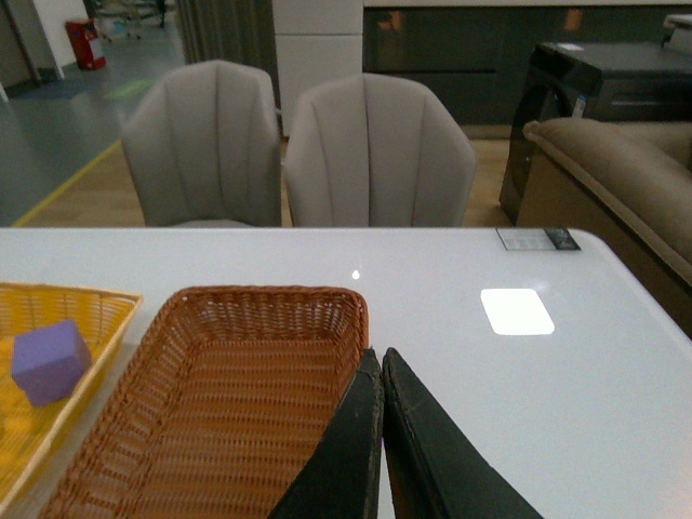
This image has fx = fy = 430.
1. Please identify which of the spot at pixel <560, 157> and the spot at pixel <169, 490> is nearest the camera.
the spot at pixel <169, 490>
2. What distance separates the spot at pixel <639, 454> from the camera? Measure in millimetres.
452 millimeters
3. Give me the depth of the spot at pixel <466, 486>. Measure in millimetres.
61 millimeters
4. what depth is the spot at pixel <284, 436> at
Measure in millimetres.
439 millimeters
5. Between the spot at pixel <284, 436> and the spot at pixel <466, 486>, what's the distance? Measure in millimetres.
412 millimeters
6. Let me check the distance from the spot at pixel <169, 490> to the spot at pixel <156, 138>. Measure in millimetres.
1051 millimeters
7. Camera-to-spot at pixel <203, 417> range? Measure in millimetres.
454 millimeters
